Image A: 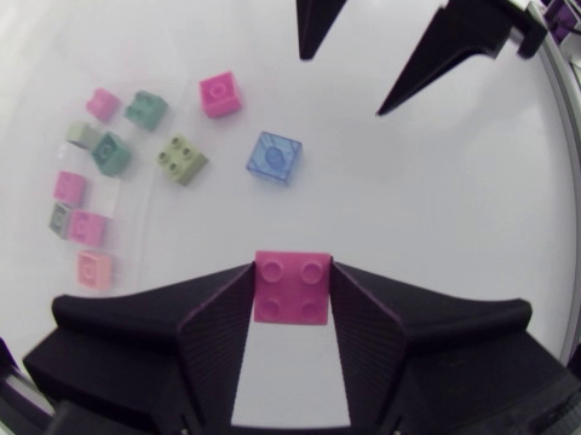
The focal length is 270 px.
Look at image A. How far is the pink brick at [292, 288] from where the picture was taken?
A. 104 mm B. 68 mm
A

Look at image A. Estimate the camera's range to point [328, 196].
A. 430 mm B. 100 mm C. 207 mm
C

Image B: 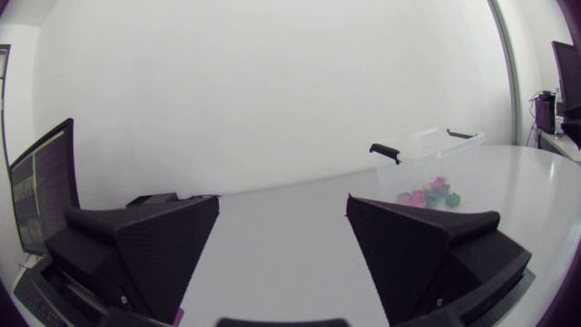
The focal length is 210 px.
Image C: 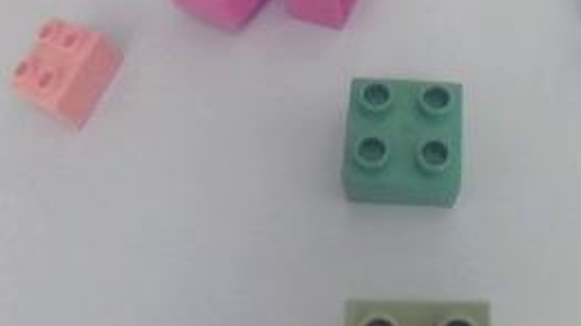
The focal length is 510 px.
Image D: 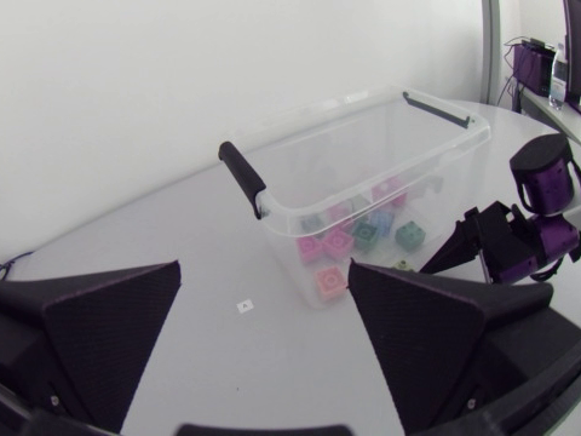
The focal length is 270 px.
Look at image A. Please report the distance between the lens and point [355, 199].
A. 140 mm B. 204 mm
B

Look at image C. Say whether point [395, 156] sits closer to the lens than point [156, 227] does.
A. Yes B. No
A

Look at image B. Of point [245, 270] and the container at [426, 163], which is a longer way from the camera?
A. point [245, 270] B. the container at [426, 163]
A

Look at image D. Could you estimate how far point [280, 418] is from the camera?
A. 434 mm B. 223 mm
B

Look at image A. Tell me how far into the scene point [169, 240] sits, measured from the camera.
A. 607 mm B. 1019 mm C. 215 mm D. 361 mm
C

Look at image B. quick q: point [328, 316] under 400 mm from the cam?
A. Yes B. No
A

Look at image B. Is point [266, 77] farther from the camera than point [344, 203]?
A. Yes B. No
A

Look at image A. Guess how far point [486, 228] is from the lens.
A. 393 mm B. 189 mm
B

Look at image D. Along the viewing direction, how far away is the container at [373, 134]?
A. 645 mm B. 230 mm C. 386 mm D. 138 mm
C

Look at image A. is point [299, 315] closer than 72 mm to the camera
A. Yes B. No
B

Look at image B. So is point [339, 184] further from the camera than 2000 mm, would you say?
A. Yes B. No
B

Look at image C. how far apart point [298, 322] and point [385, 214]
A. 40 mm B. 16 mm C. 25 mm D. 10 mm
A

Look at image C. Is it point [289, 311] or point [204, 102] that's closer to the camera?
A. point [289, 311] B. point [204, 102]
A

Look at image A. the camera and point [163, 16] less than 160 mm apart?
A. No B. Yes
A

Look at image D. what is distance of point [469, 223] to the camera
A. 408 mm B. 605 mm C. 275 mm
C

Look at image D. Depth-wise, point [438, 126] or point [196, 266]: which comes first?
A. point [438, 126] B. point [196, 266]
A

